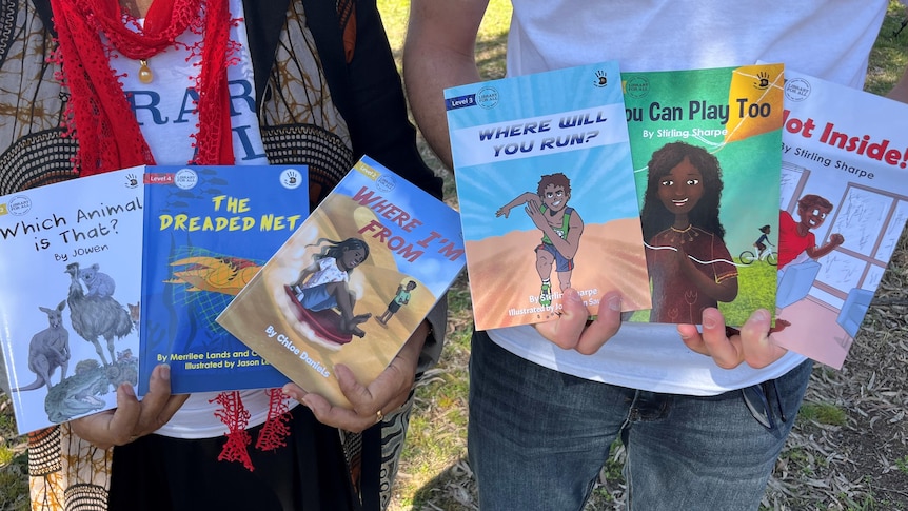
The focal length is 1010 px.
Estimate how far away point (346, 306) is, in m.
0.89
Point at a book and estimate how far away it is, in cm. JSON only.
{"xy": [546, 194], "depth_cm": 86.2}
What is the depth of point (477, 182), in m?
0.86
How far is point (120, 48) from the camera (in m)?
0.85
